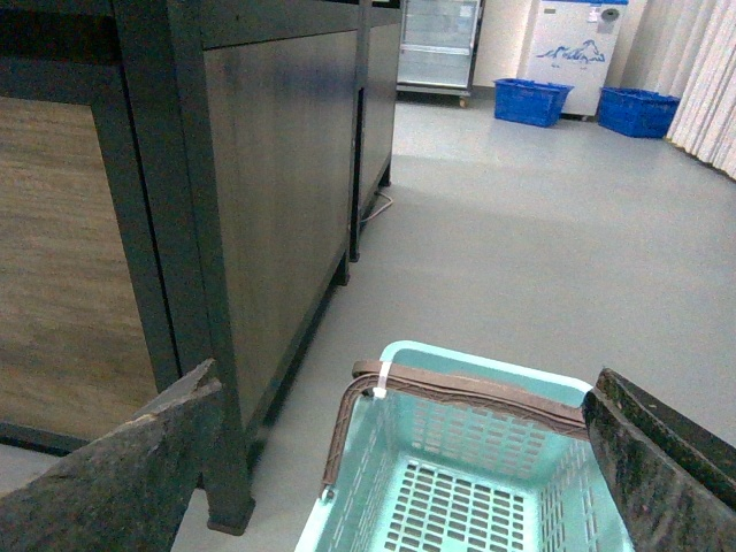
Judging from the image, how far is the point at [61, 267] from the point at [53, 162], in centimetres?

10.7 cm.

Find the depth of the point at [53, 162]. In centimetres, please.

37.2 cm.

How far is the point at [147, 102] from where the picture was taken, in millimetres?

317 mm.

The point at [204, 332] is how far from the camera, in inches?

16.3 in.

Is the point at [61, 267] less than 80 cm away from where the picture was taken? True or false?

True.

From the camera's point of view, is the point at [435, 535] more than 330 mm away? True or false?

True.

